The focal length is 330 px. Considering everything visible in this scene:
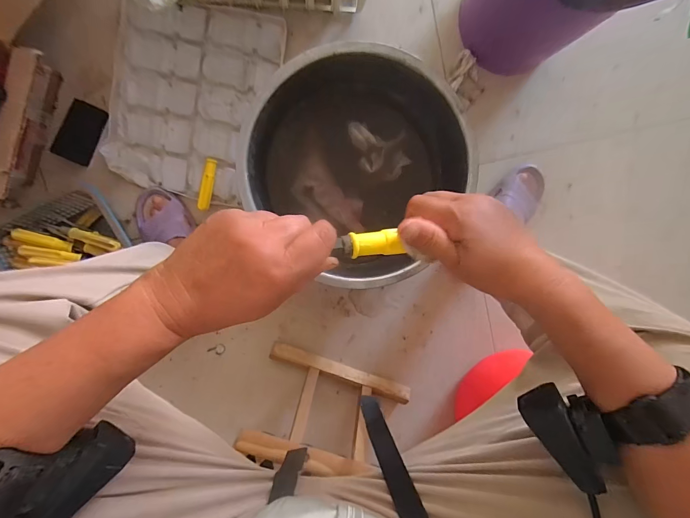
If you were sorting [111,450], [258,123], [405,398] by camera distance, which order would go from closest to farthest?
[111,450], [258,123], [405,398]

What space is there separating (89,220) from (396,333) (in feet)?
2.099

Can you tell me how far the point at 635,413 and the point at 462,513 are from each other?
175 millimetres

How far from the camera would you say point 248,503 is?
31.6 centimetres

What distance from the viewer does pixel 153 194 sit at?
62.5 centimetres

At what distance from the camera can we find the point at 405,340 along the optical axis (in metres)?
0.713

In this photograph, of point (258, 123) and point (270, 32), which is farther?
point (270, 32)

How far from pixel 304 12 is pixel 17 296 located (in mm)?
653

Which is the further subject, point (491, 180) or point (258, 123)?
point (491, 180)

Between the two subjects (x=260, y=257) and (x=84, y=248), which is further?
(x=84, y=248)

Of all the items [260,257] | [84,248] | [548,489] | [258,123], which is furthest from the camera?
[84,248]

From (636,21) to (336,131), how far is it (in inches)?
24.42

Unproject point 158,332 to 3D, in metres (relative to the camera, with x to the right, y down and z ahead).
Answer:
(-0.115, 0.045, 0.204)

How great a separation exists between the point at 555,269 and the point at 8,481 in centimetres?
35.4

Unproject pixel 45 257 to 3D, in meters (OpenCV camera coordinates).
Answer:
(-0.522, -0.003, 0.577)

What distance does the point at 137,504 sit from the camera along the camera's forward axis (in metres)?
0.269

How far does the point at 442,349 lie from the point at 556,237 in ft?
1.152

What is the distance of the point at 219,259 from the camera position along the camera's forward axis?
203 millimetres

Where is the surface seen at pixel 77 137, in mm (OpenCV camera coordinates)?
(-502, -228, 622)

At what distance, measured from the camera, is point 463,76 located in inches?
26.12

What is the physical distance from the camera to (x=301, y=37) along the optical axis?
25.75 inches

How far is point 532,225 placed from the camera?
2.438ft

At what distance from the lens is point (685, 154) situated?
2.510ft
